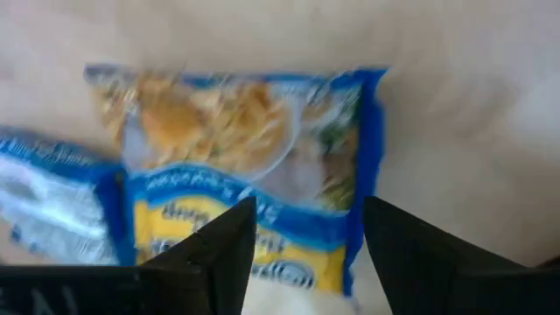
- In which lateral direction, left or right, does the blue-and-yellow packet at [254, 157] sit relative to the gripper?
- Left
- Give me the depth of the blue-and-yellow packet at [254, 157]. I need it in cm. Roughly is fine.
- 12 cm
